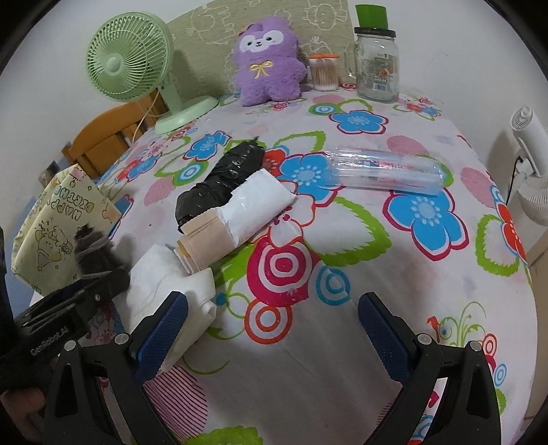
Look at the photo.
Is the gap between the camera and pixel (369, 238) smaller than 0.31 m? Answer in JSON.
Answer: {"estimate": true}
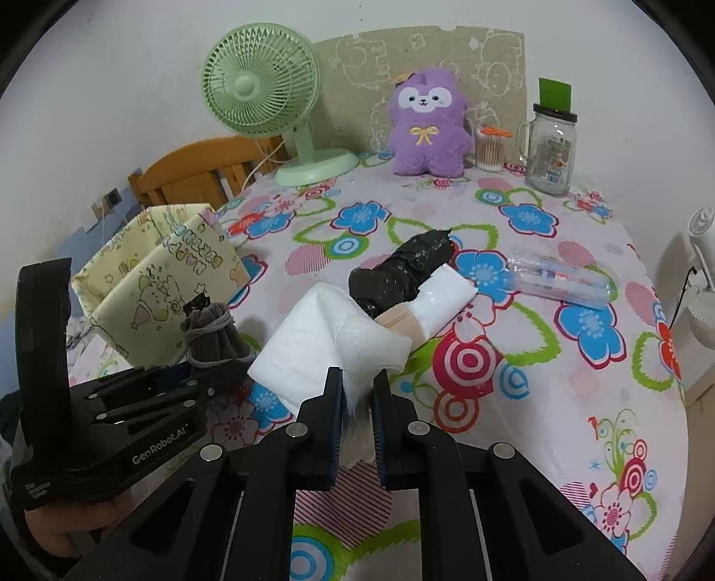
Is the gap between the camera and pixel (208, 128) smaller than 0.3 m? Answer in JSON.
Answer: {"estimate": false}
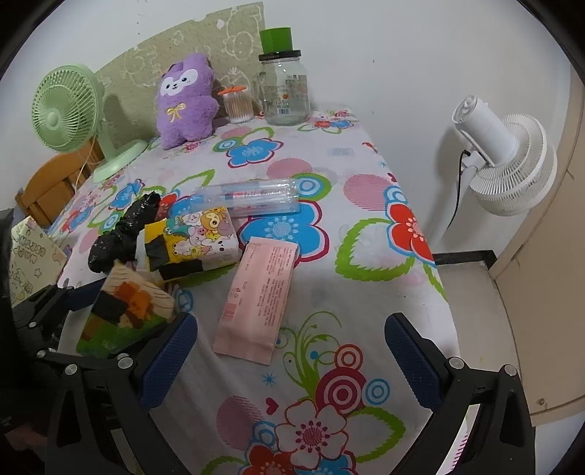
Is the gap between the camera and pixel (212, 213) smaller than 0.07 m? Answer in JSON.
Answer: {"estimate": false}
